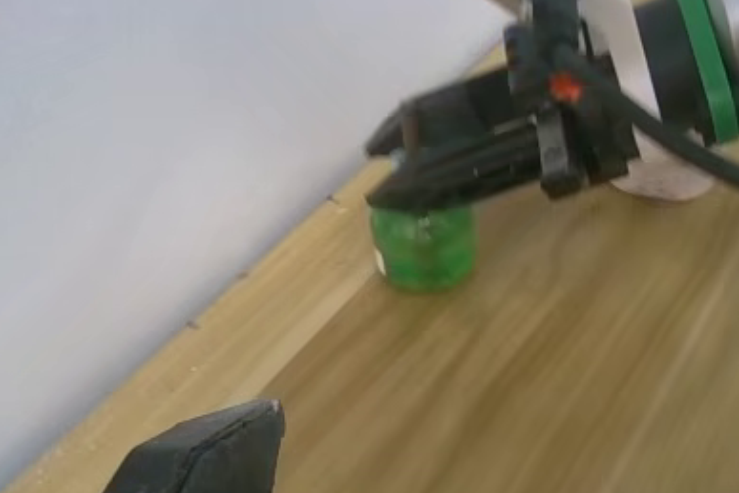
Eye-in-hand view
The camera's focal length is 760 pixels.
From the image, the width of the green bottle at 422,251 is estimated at 4.0 centimetres.
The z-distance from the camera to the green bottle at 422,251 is 30.6 centimetres.
